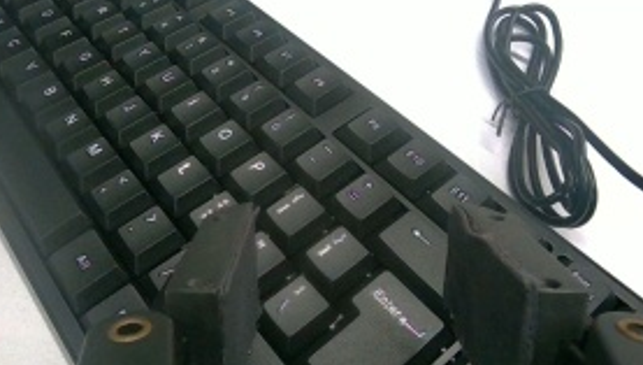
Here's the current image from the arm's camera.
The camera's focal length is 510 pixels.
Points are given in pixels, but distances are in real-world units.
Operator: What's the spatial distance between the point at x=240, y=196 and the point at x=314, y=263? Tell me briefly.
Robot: Best guess: 3.5 cm.
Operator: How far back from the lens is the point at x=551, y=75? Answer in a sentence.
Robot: The point at x=551, y=75 sits about 20.6 cm away.
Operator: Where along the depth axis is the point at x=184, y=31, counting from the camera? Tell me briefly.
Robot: Looks like 20.5 cm.
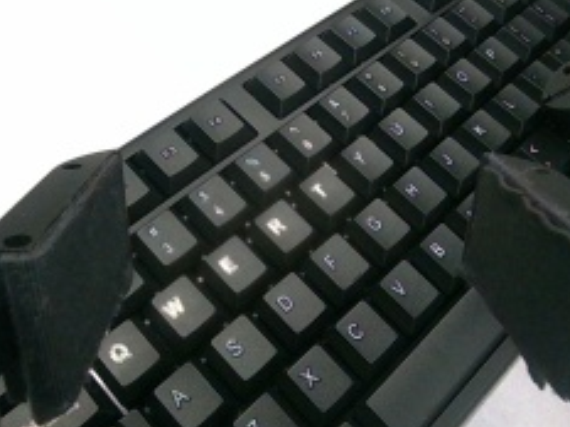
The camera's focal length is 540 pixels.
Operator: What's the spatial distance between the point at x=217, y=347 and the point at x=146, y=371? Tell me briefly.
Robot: Best guess: 1.9 cm.
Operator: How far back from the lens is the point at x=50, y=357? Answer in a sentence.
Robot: The point at x=50, y=357 sits about 7.7 cm away.
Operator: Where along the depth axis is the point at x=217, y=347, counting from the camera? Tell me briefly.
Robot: Looks like 13.7 cm.
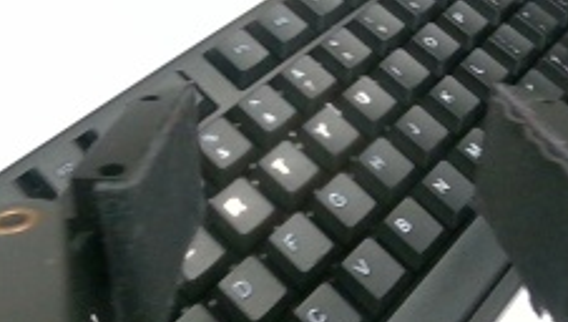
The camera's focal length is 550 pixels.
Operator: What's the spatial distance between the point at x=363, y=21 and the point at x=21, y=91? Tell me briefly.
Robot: Best guess: 12.0 cm.
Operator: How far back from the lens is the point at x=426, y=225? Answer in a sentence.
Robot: The point at x=426, y=225 sits about 15.9 cm away.
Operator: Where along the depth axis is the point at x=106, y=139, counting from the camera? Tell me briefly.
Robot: Looks like 9.1 cm.
